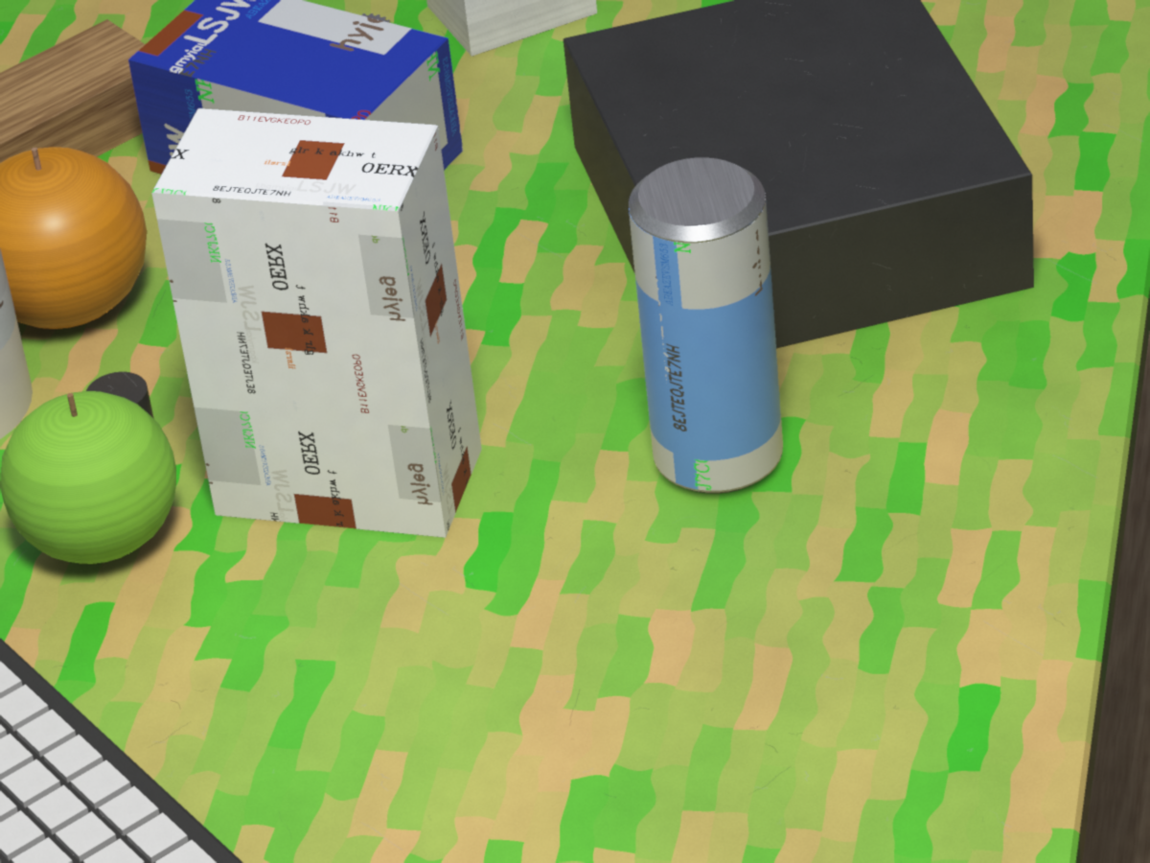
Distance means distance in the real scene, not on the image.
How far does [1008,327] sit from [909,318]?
0.138 feet

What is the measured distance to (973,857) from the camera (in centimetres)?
134.5

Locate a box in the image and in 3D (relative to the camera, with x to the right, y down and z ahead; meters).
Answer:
[824, 147], at (0.106, -0.120, 1.587)

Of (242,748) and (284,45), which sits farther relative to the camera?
(284,45)

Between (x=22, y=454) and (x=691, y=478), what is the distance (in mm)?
266

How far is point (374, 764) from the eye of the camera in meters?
1.41

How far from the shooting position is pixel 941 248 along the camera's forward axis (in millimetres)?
1572

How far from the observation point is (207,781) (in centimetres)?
141.0

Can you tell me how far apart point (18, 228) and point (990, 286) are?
1.354ft

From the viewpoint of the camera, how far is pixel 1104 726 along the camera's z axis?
7.738 feet

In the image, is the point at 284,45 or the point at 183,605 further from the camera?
the point at 284,45

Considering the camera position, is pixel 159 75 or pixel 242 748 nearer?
pixel 242 748

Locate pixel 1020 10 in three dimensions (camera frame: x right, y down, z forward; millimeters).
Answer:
(209, -198, 1763)

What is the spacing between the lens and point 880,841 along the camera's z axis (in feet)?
4.45

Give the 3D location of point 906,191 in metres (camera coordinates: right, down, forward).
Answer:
(0.138, -0.100, 1.558)

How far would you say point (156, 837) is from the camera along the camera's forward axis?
1.37 metres

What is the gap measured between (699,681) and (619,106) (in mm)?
307

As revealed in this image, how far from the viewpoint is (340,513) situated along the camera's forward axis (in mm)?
1511
